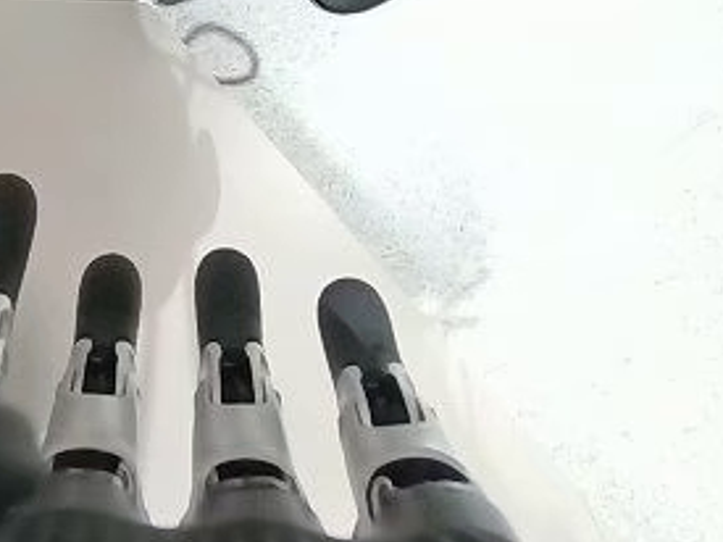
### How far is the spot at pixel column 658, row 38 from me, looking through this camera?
Roughly 605 mm

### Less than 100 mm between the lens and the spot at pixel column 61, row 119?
No

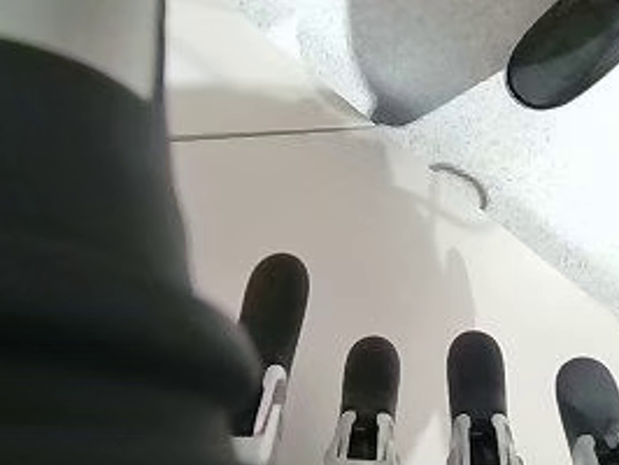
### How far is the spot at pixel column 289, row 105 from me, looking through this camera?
Roughly 383 mm

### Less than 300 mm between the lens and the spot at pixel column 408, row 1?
No

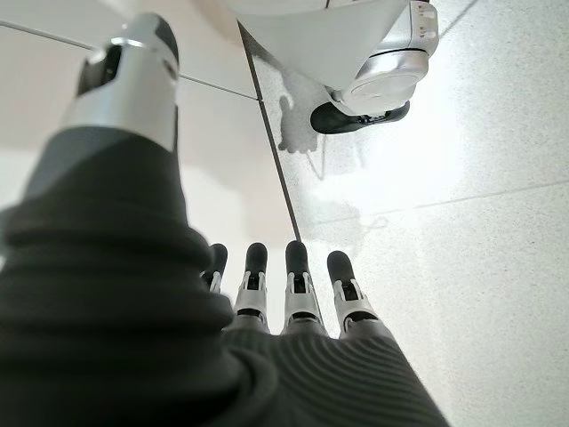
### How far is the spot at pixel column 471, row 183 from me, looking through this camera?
Roughly 557 mm

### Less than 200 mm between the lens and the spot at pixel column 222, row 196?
No

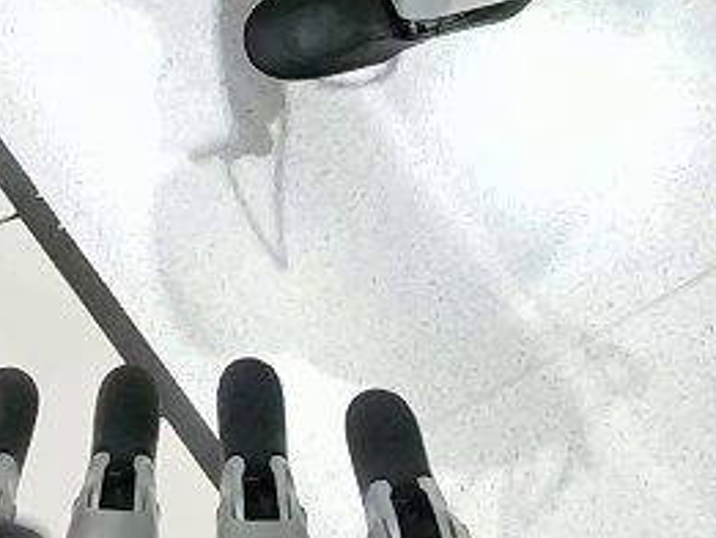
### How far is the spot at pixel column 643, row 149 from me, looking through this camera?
Roughly 620 mm

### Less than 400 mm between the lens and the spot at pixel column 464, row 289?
No

